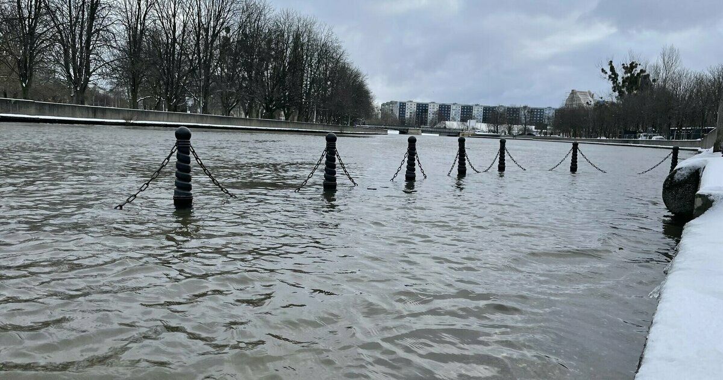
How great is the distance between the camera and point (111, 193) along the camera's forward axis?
30.9 ft

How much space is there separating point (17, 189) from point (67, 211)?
2389 millimetres

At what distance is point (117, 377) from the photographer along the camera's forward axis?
3027 millimetres

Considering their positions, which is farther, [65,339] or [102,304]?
[102,304]

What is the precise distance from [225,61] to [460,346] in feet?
187

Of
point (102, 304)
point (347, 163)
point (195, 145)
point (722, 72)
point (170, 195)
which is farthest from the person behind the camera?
point (722, 72)

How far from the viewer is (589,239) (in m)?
7.55

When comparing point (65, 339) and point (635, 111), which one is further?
point (635, 111)

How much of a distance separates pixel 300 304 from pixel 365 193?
7.55 m

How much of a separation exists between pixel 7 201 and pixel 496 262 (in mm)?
7256

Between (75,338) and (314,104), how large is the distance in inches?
2706

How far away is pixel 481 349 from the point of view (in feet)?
11.9

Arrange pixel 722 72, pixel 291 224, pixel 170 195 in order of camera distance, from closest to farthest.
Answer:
pixel 291 224 < pixel 170 195 < pixel 722 72

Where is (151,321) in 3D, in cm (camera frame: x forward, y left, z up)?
(382, 152, -95)

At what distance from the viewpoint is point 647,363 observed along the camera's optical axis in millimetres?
2393

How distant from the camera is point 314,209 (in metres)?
9.23

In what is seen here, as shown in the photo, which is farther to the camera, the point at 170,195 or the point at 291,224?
the point at 170,195

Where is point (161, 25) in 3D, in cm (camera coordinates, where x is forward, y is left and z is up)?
(5141, 1948, 1602)

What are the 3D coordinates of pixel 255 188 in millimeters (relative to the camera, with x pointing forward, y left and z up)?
(11602, 2320, 33)

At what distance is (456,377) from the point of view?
126 inches

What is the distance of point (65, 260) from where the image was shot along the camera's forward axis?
521 cm

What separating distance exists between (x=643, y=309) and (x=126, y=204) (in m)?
7.42

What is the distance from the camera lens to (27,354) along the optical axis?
3234 millimetres
